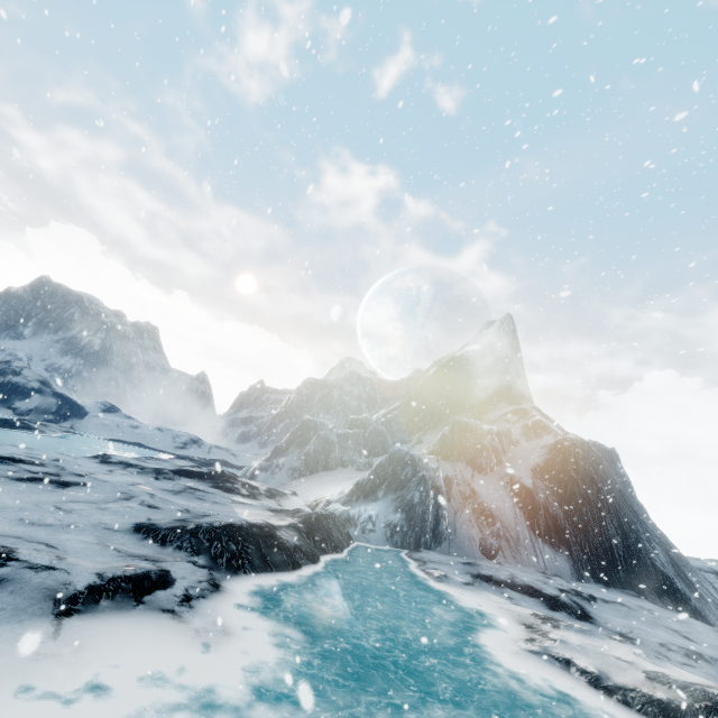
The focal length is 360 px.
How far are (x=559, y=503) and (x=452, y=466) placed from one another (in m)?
7.90

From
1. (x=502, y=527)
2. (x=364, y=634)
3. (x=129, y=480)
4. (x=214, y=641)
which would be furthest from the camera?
(x=502, y=527)

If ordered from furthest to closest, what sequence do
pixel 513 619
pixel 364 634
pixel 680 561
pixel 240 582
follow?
pixel 680 561
pixel 513 619
pixel 240 582
pixel 364 634

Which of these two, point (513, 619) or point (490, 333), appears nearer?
point (513, 619)

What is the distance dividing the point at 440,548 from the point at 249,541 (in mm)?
14107

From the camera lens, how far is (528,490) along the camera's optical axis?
88.5 feet

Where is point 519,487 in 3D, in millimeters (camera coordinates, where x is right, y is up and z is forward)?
(12227, -9756, 27266)

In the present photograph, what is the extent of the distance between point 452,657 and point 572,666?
3.31m

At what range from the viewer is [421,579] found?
15203mm

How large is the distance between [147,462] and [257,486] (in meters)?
7.20

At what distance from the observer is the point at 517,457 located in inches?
1246

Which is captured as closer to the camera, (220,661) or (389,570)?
(220,661)

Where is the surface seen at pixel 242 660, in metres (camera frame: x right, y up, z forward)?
(-2.10, -5.46, 6.51)

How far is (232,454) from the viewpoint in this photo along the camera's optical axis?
5469 centimetres

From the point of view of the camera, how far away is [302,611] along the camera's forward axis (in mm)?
9531

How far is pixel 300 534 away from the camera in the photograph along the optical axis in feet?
49.3

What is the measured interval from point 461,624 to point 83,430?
5069 cm

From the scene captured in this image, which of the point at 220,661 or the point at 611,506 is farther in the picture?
the point at 611,506

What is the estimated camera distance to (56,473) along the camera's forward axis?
590 inches

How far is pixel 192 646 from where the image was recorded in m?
6.44

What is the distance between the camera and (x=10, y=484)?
12500 millimetres

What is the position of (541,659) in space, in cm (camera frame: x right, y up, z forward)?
(488, -803, 960)

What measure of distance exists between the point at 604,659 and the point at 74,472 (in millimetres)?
20776
